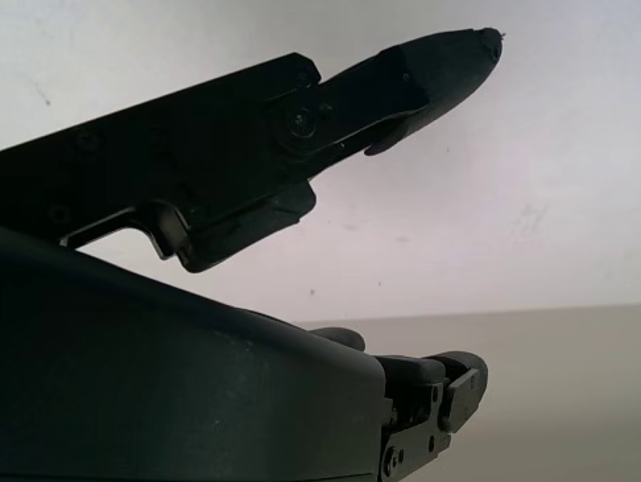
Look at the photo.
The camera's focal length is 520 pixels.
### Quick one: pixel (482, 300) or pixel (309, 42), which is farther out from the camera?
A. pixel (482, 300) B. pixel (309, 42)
A. pixel (482, 300)

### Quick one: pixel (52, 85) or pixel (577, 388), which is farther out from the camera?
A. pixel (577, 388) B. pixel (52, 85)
A. pixel (577, 388)

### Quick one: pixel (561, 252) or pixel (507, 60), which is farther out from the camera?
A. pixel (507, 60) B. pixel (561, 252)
B. pixel (561, 252)

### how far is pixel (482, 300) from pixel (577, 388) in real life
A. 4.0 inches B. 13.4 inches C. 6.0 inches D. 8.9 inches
C. 6.0 inches

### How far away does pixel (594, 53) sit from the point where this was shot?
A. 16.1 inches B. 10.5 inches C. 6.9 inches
B. 10.5 inches

